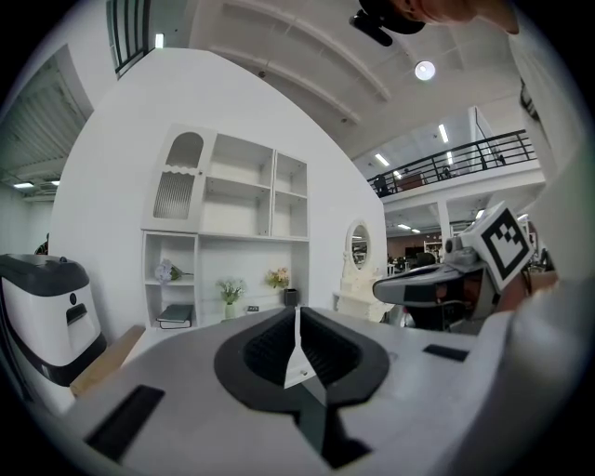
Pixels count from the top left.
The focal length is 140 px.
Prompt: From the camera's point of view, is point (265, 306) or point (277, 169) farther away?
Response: point (277, 169)

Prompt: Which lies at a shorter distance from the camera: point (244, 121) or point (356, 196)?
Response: point (244, 121)

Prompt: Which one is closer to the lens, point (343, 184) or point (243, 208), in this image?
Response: point (243, 208)

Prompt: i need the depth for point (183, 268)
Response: 74.0 centimetres

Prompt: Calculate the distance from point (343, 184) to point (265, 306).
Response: 162.3 centimetres

